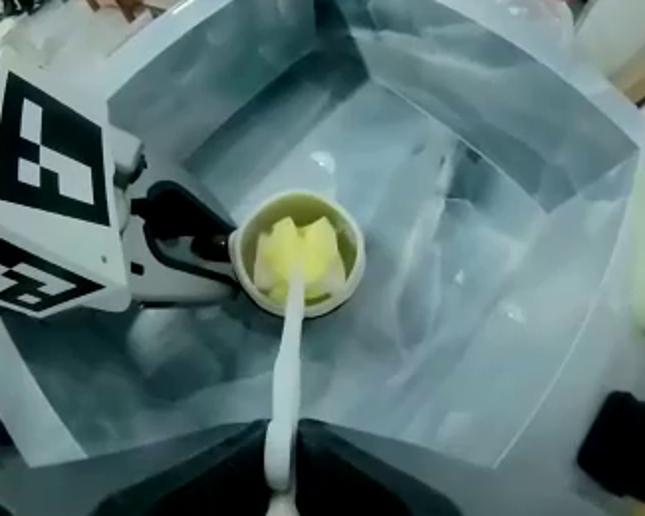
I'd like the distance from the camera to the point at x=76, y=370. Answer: 0.169 meters
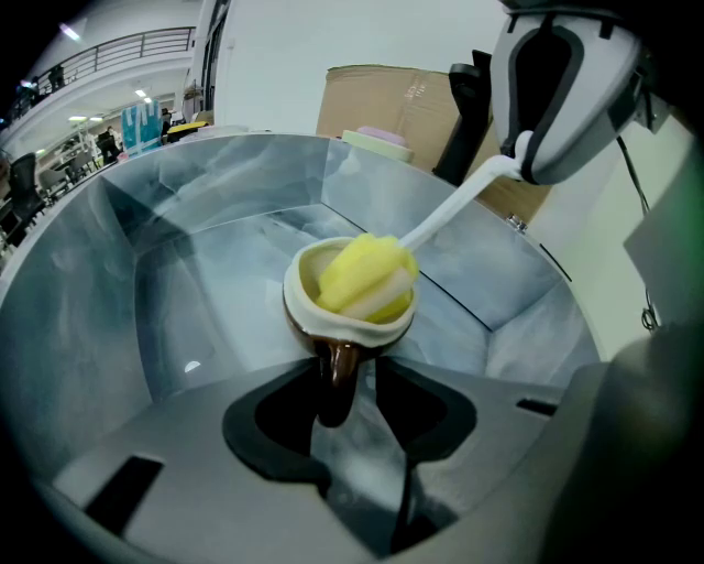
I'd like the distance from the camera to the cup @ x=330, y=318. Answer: 0.089 meters
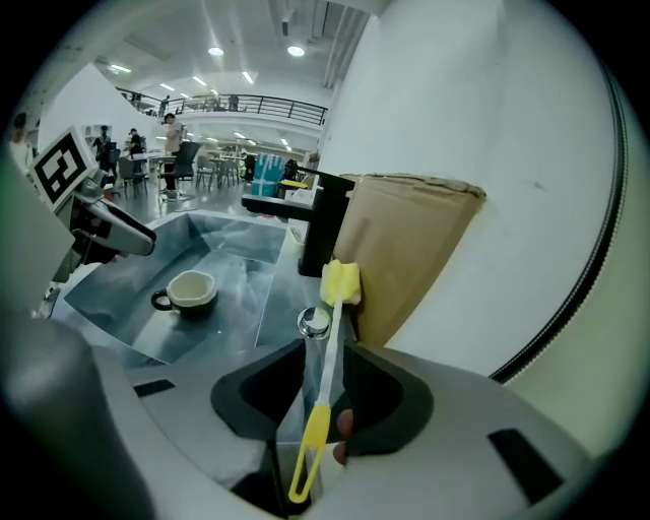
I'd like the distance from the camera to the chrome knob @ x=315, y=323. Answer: 0.183 meters
